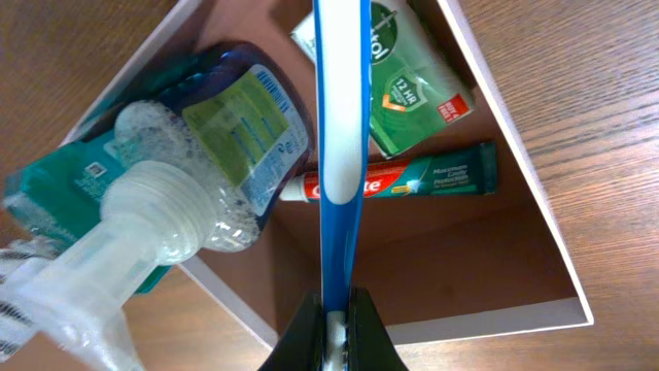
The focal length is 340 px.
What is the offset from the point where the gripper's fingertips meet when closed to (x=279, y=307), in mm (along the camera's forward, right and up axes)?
(158, -35, -59)

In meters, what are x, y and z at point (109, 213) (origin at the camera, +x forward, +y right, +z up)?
(0.121, -0.079, -0.011)

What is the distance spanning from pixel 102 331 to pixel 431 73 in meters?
0.169

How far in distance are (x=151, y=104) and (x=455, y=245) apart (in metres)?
0.195

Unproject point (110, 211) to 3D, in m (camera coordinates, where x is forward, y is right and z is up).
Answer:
(0.121, -0.079, -0.010)

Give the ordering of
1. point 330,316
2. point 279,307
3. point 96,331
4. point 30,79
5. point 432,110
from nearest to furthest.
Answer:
1. point 330,316
2. point 96,331
3. point 432,110
4. point 279,307
5. point 30,79

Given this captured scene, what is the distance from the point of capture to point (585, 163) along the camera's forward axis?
191 millimetres

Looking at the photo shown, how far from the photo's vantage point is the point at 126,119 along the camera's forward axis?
0.138 m

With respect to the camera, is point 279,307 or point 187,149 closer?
point 187,149

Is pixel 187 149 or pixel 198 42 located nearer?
pixel 187 149

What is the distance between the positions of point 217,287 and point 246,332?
25.5 centimetres

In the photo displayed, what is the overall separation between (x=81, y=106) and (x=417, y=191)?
0.287m

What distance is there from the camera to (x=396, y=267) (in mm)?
242

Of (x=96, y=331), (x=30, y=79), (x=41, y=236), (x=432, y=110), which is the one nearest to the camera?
(x=96, y=331)

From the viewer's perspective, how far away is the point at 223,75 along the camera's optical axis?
0.563 ft

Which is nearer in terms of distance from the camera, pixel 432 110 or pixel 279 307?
pixel 432 110

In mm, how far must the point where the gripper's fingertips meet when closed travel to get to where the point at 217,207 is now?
70

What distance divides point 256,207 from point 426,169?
0.111 m

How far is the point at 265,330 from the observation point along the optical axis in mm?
236

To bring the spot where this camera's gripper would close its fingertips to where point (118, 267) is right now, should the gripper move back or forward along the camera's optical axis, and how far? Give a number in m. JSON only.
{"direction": "forward", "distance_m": 0.017}

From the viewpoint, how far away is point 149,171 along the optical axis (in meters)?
0.128

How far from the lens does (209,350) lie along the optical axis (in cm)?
51.0

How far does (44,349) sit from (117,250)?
0.846 metres

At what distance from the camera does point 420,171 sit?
0.694 feet

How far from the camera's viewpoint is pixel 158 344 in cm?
56.0

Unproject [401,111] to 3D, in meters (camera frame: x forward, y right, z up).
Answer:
(0.176, 0.039, 0.038)

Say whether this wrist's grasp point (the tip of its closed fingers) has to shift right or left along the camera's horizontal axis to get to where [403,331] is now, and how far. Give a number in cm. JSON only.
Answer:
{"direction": "right", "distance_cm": 4.4}
